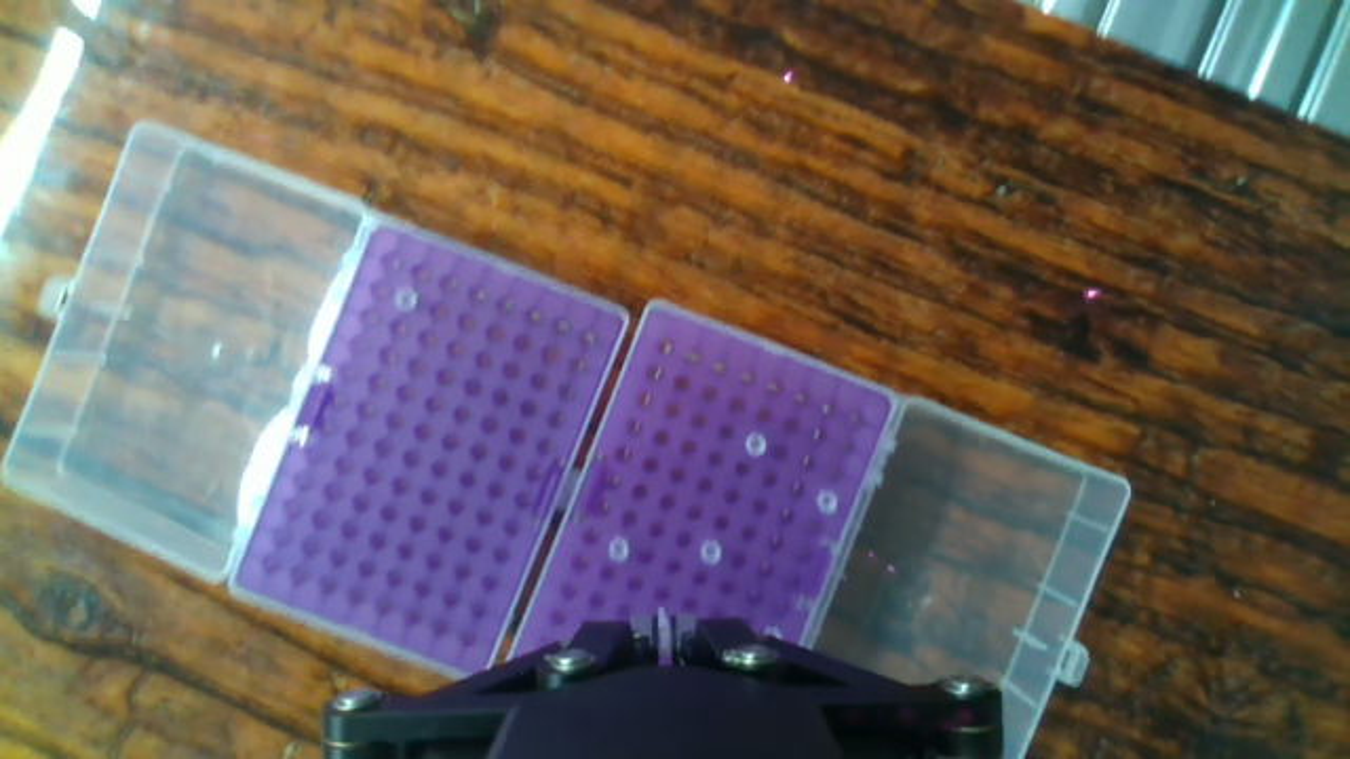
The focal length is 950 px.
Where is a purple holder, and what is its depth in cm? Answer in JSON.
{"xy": [448, 407], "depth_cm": 28.4}
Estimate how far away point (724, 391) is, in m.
0.286
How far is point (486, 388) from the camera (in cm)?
28.4
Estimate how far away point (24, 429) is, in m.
0.313
